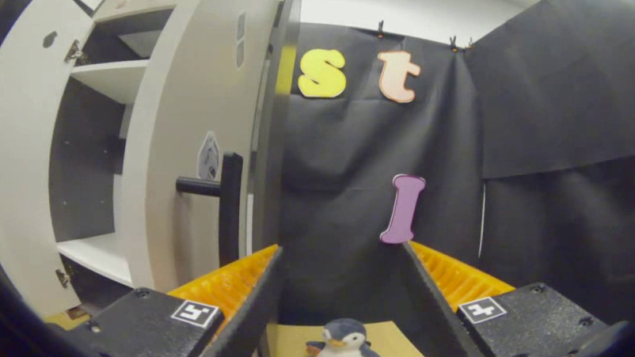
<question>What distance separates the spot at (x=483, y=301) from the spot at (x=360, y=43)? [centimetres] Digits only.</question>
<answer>109</answer>
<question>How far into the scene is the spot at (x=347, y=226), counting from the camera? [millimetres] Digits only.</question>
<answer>874</answer>
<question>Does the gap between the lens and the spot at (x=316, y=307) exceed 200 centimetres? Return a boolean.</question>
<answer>False</answer>
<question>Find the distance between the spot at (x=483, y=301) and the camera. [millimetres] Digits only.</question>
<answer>71</answer>
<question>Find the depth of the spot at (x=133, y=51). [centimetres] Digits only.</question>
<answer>51</answer>
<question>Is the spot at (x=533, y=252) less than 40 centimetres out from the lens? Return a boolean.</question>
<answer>False</answer>
